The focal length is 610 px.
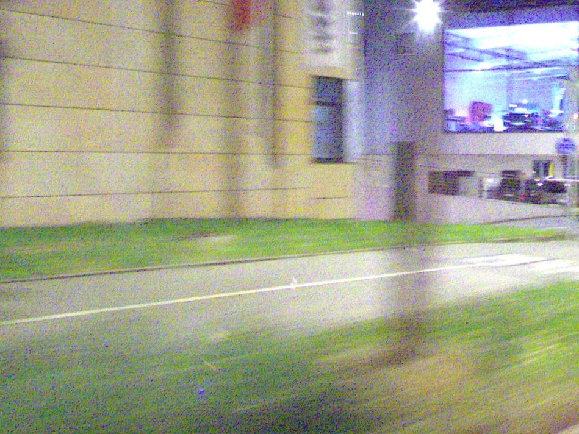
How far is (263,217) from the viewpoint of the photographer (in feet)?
43.9

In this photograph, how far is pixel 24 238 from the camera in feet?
27.3

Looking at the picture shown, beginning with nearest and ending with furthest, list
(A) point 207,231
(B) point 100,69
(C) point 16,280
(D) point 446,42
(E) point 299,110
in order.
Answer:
(D) point 446,42
(C) point 16,280
(A) point 207,231
(B) point 100,69
(E) point 299,110

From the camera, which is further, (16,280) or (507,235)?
(507,235)

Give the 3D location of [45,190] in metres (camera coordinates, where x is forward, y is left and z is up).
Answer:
(12.20, 4.80, 0.52)

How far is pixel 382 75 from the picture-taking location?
29383 millimetres

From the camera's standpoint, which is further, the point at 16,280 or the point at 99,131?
the point at 99,131

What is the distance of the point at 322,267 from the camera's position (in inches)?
340

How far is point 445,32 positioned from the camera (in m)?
3.86

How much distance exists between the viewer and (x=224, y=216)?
12768 mm

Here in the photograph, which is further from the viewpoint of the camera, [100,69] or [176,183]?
[176,183]

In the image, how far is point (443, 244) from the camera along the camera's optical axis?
447 inches

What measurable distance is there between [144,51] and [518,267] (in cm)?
885

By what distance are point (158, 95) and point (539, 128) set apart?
64.1 feet

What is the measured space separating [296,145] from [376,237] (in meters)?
5.24

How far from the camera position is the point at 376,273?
27.0ft

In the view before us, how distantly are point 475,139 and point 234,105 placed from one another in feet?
54.7

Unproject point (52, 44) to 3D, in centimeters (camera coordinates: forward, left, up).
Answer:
(1202, 468, 328)

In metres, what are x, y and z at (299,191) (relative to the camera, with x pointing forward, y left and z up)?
(15.96, -0.27, 0.64)

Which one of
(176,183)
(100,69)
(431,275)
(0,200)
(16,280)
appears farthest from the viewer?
(176,183)

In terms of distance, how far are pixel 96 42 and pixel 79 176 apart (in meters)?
2.68

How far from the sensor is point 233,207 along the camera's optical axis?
14794 mm

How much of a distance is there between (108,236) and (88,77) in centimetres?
503
